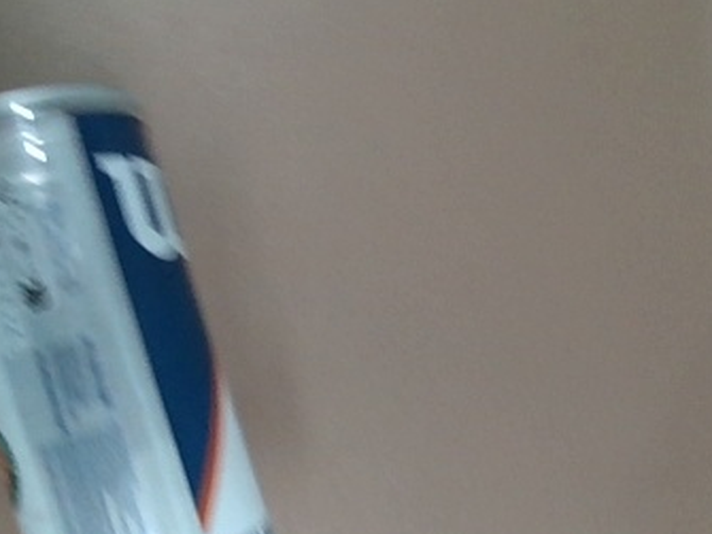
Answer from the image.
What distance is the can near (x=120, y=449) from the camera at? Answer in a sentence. Along the camera's viewing axis, the can near (x=120, y=449) is 19.7cm out.
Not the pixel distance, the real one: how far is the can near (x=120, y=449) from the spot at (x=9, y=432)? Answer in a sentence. Between the can near (x=120, y=449) and the spot at (x=9, y=432), the distance is 2.8cm.
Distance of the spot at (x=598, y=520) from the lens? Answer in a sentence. The z-distance from the camera to the spot at (x=598, y=520) is 32.3cm.
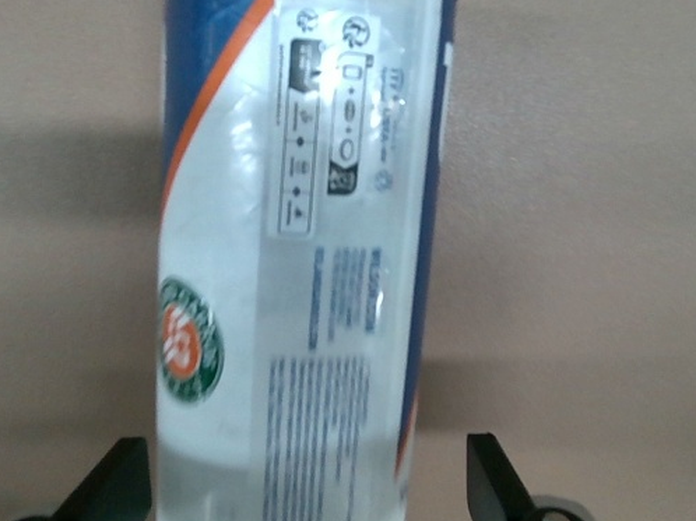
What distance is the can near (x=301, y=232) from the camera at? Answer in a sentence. Along the camera's viewing axis, the can near (x=301, y=232) is 10.6cm out.
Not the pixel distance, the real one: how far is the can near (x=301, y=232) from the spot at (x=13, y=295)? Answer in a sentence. Between the can near (x=301, y=232) and the spot at (x=13, y=295), the distance is 12.7cm.
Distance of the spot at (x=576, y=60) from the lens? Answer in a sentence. The z-distance from the camera to the spot at (x=576, y=60) is 17.4cm.
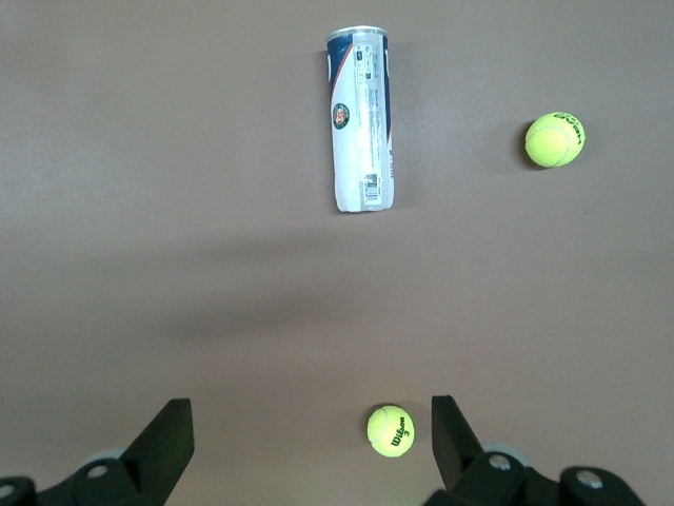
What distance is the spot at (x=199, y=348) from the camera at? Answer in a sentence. Along the camera's viewing axis, the spot at (x=199, y=348) is 60.9cm out.
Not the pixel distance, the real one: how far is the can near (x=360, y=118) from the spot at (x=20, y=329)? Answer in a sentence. Between the can near (x=360, y=118) and the spot at (x=20, y=329), the distance is 58.8cm.
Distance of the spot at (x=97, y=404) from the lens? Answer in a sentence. The z-distance from the camera to the spot at (x=97, y=404) is 62.8cm.
